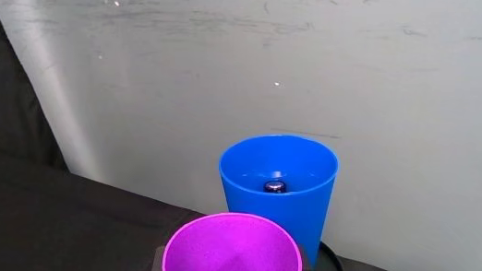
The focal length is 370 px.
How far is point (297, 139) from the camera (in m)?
0.234
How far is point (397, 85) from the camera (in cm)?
52.2
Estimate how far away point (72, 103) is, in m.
0.929
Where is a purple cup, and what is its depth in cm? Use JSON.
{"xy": [232, 265], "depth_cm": 14.5}
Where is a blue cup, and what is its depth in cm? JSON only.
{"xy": [295, 160], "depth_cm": 23.8}
